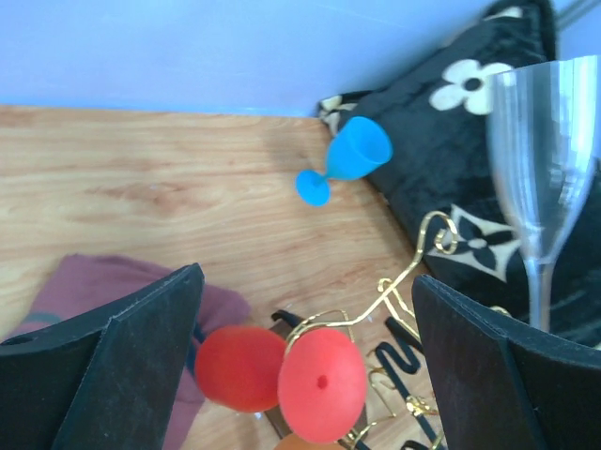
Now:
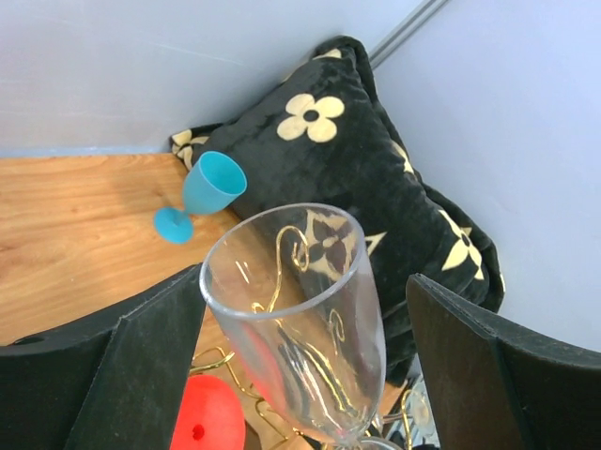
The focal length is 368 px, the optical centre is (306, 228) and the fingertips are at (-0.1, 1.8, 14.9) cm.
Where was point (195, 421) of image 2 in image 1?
[321, 371]
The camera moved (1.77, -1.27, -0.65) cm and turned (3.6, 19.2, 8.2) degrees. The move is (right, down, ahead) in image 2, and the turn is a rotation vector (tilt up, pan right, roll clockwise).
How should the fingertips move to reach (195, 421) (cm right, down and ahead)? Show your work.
Match in image 1: (321, 371)
Lens distortion: small, but there's too little parallax to triangulate reliably
Estimated depth ≈ 24.8 cm
Right of the camera ≈ -7.5 cm
Down from the camera ≈ 13.2 cm
From the fingertips = (right, down, depth) − fingertips = (-7.5, 13.2, 24.8) − (-0.1, 1.8, 14.9) = (-7.4, 11.4, 9.9) cm
Would closing now pinch that exact spot? no
